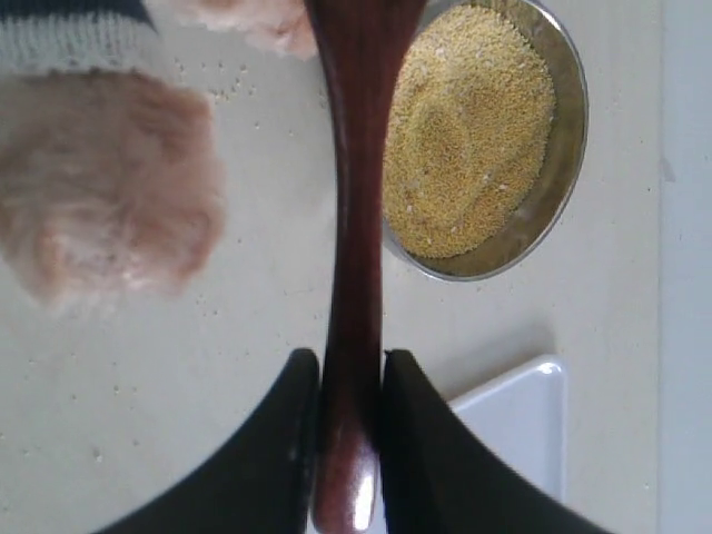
> Looking at this photo, what's the depth of pixel (x=448, y=294)?
1: 64.0 cm
2: 112.0 cm
3: 20.9 cm
4: 36.6 cm
4: 36.6 cm
> Looking at this photo, what's the depth of pixel (x=522, y=452)?
1: 45.2 cm
2: 94.0 cm
1: 45.2 cm
> Looking at this photo, what's the depth of pixel (x=208, y=92)?
1: 40.4 cm
2: 25.5 cm
3: 64.1 cm
2: 25.5 cm
> Looking at this photo, what's the depth of pixel (x=349, y=209)?
1: 10.0 cm
2: 20.4 cm
3: 85.4 cm
4: 41.8 cm
1: 10.0 cm
> Looking at this photo, what's the depth of pixel (x=392, y=62)?
1: 18.5 cm
2: 9.7 cm
2: 9.7 cm
> Looking at this photo, what's the depth of pixel (x=115, y=466)?
1: 40.4 cm
2: 59.2 cm
3: 18.8 cm
4: 27.6 cm
4: 27.6 cm
> Please report the distance between the lens and pixel (x=247, y=254).
1: 28.4 cm
2: 52.5 cm
1: 28.4 cm
